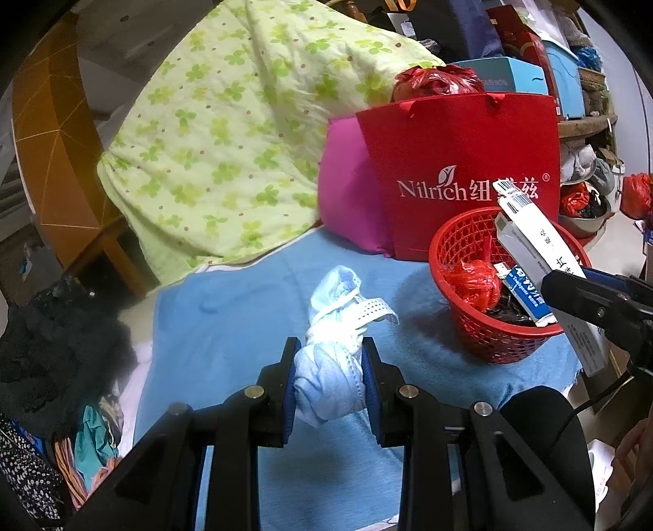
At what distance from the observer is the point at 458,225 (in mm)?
341

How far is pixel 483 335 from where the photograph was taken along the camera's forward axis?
0.25 meters

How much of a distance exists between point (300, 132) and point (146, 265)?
955 millimetres

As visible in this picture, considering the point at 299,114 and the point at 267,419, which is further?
the point at 299,114

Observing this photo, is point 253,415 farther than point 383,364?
No

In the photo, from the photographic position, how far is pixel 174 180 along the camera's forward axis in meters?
0.90

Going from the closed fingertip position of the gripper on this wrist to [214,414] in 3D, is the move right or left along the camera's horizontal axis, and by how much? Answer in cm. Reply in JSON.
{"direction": "left", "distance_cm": 3.7}

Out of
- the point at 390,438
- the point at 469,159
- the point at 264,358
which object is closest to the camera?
the point at 390,438

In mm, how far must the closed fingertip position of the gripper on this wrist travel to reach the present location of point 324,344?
32

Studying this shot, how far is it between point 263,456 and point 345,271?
332 mm

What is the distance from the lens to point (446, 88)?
0.36 meters

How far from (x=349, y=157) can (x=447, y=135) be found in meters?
0.31

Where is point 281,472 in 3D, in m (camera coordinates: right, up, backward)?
(-0.062, -0.266, -0.268)

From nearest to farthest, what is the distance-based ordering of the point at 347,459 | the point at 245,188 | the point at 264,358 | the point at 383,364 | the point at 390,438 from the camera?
the point at 390,438 → the point at 383,364 → the point at 347,459 → the point at 264,358 → the point at 245,188

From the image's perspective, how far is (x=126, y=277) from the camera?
869mm

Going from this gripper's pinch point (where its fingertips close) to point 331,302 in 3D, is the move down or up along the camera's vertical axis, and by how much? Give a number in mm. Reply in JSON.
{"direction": "up", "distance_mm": 25}

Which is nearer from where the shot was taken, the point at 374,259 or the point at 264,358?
the point at 264,358

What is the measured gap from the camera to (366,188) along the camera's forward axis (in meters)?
0.53

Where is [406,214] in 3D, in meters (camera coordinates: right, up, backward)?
(0.154, 0.126, -0.451)

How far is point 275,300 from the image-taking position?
1.992ft

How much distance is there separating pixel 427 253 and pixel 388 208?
0.395 ft

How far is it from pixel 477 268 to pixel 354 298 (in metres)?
0.21

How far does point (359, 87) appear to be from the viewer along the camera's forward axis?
1.899ft

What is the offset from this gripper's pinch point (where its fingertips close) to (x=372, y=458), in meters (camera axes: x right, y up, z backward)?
(0.058, -0.188, -0.122)

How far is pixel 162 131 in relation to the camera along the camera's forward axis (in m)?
0.81

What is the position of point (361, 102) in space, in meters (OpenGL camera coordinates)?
(0.107, 0.534, -0.613)

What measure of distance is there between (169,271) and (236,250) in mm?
432
